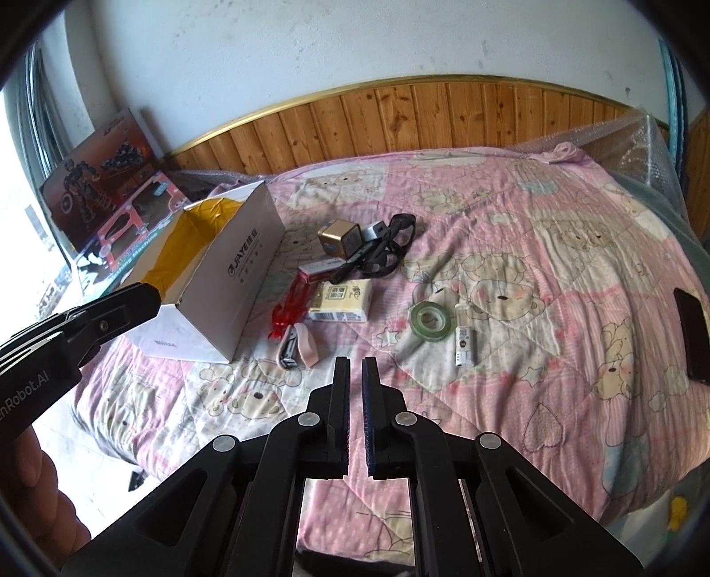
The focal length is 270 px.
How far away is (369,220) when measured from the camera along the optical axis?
1.644ft

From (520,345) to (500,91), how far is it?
0.648m

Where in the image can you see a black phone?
[695,337]

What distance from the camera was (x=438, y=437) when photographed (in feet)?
0.219

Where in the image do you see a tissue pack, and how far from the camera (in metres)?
[342, 302], 0.340 metres

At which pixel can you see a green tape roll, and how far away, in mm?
(428, 322), 315 mm

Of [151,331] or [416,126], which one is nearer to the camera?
[151,331]

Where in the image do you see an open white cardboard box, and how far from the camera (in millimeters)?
(235,275), 373 millimeters

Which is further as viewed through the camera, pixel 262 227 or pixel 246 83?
pixel 246 83

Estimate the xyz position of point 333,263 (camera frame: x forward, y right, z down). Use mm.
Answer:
(403, -27, -45)

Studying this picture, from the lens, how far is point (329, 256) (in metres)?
0.453

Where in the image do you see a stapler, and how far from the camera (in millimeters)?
[289, 353], 319 millimeters

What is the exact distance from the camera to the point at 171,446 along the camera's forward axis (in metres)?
0.261

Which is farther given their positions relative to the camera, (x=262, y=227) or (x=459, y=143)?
(x=459, y=143)

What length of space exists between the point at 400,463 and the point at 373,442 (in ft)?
0.035

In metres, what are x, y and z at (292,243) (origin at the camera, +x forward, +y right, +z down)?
(0.510, -0.112, -0.098)

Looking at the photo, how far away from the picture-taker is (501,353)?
0.264 metres

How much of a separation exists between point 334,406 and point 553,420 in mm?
248

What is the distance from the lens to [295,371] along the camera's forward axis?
0.316m

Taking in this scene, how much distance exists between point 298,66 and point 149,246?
1.906 feet

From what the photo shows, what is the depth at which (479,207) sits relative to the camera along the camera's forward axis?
1.493 feet

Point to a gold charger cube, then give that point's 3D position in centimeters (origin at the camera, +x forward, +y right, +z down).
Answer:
(335, 238), at (40.9, -2.4, -8.5)

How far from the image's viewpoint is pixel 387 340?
31.7 cm
